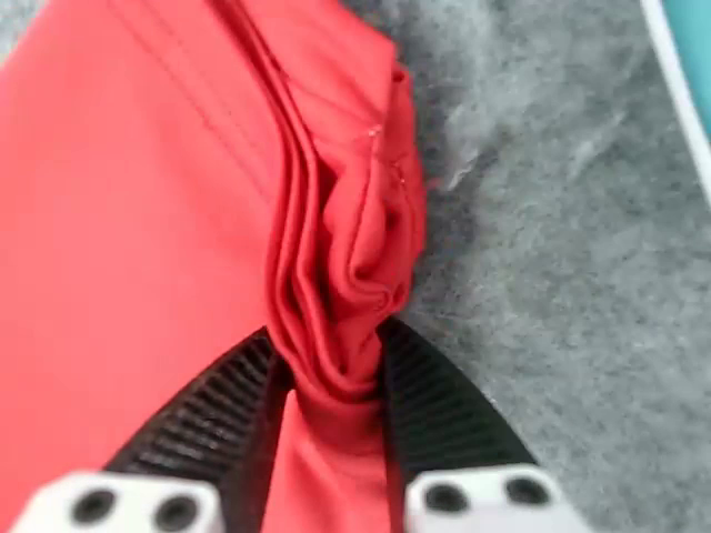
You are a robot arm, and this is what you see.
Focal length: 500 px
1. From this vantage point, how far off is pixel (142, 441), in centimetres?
8.7 cm
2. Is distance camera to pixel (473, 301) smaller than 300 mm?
yes
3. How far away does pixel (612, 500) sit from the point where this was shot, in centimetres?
12.4 cm
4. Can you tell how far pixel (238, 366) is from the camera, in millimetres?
108 mm
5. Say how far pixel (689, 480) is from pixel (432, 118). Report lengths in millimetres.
104 mm
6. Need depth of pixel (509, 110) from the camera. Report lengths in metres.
0.113 m
